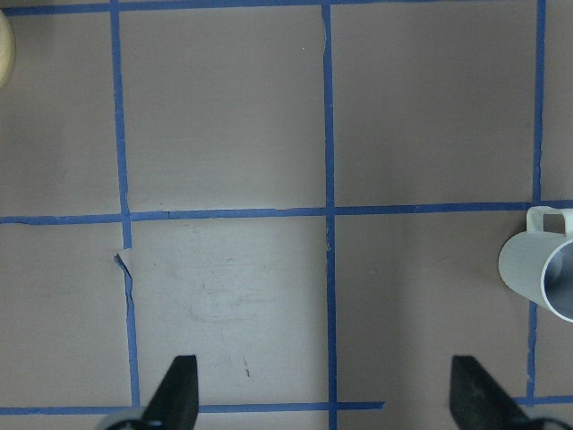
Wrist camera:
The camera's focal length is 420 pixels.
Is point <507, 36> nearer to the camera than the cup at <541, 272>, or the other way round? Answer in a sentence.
From the camera's viewpoint, the closer of the cup at <541, 272> and point <507, 36> is the cup at <541, 272>.

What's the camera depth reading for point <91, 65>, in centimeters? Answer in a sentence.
The camera is separated from point <91, 65> by 47.3 cm.

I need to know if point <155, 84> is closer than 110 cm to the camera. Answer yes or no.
yes

